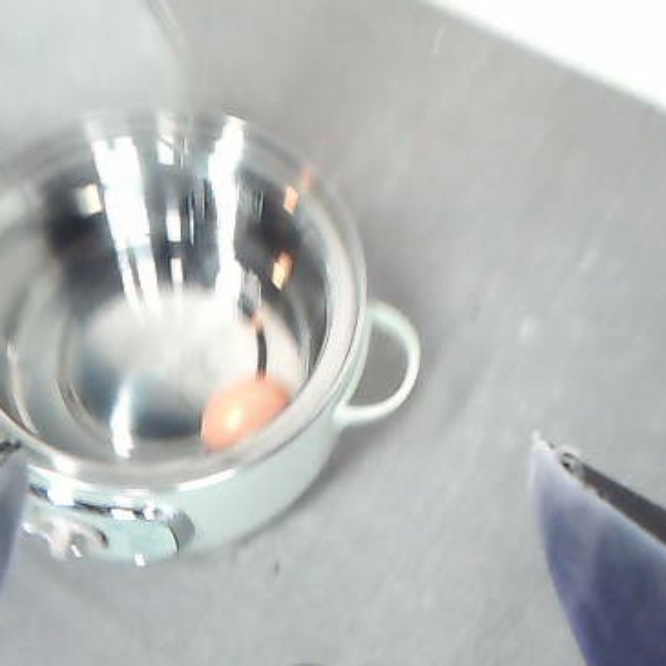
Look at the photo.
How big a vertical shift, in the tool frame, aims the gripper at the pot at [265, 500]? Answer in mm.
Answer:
down by 200 millimeters
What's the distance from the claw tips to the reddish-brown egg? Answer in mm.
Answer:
approximately 335 millimeters
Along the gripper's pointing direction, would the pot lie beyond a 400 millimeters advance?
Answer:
no
